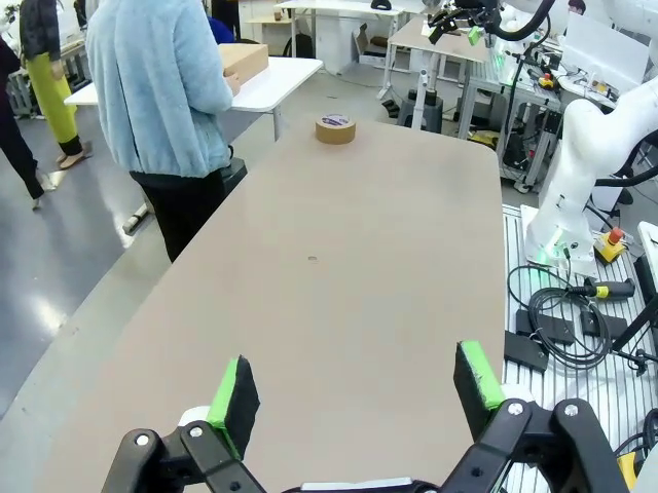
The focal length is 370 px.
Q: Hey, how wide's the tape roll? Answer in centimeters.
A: 10 centimeters
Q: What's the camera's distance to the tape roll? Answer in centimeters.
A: 90 centimeters
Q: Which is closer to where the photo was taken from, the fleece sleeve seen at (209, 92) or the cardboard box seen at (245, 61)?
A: The fleece sleeve
